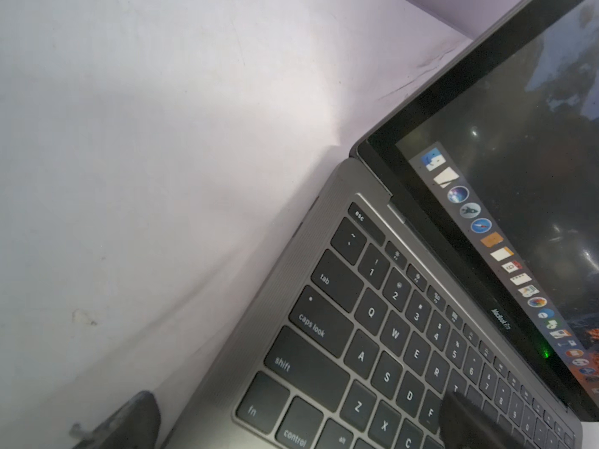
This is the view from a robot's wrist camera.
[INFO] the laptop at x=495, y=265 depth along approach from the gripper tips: 8.7 centimetres
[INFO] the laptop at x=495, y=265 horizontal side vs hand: Right
